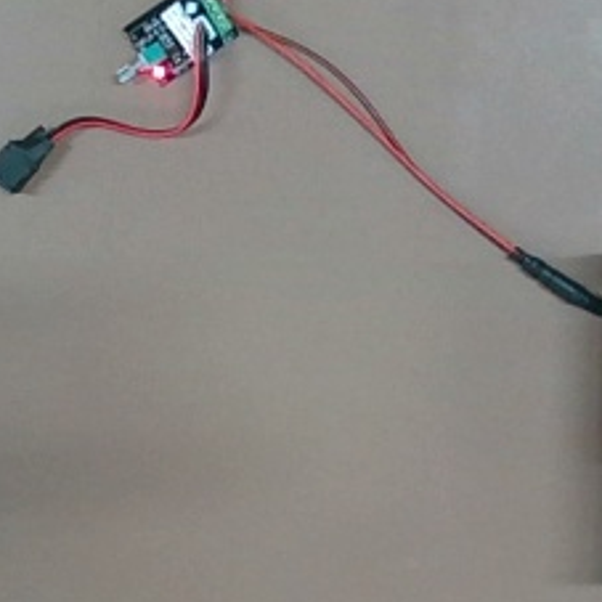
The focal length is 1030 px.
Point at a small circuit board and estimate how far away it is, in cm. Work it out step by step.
Location: (165, 35)
Edges: (118, 72), (221, 6)
Size in pixels = √((221 − 118)² + (72 − 6)²) = 122 px
Real size ≈ 6.3 cm
Distance = focal length × real size / size in pixels = 1030 × 6.3 / 122 = 53.2 cm
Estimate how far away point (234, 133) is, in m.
0.540
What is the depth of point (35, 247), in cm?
55.5
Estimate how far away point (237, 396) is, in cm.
56.9
